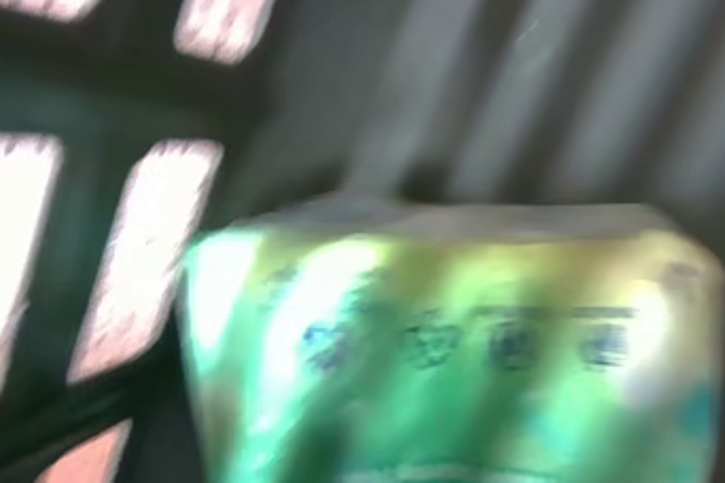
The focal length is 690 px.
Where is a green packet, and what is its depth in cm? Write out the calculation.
Pixel: (452, 354)
Endpoints: (200, 431), (713, 441)
Apparent size = sqrt((713 - 200)^2 + (441 - 431)^2) = 513 px
Physical size: about 5.0 cm
Depth = focal length * physical size / apparent size = 690 * 5.0 / 513 = 6.7 cm
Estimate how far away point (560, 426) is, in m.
0.06
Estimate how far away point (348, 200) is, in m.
0.09
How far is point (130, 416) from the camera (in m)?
0.08
